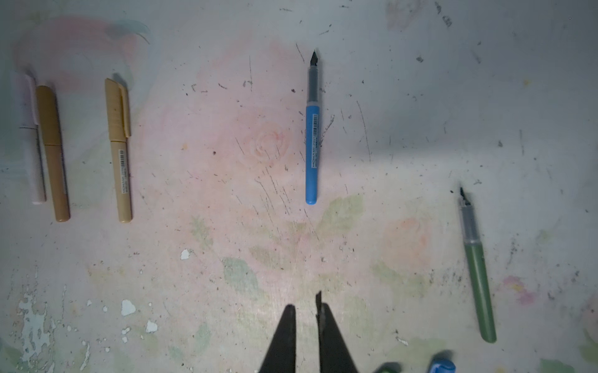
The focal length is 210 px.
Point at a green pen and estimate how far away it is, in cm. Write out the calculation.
Pixel: (472, 242)
Edges: (463, 189), (491, 343)
Size in pixels = sqrt((491 - 463)**2 + (343 - 189)**2) = 157 px
Real size ~ 12.2 cm
Distance from the camera = focal length * real size / size in pixels = 210 * 12.2 / 157 = 16.3 cm
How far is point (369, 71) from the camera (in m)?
0.180
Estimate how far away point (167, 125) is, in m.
0.215
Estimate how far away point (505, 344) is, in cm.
18.1
